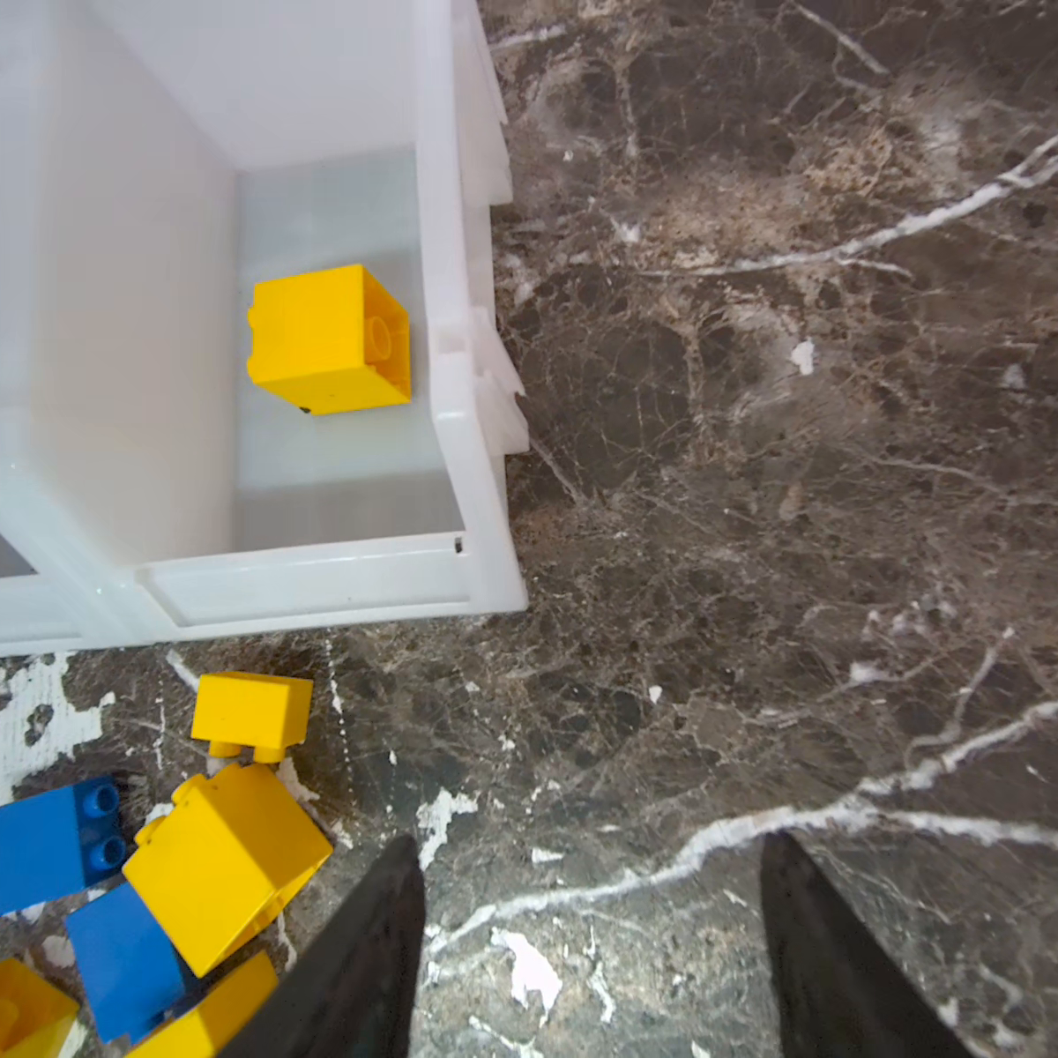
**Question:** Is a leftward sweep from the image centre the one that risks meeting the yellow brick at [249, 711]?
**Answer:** yes

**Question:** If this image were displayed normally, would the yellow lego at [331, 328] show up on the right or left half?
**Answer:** left

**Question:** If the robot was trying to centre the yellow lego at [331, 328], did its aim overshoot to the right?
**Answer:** yes

